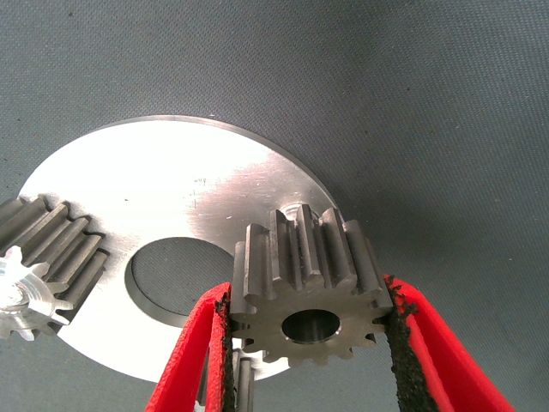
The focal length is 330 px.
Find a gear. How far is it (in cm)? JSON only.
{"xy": [310, 298], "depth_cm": 7.8}
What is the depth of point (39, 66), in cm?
9.9
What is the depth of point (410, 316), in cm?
7.6
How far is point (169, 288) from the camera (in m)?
0.144
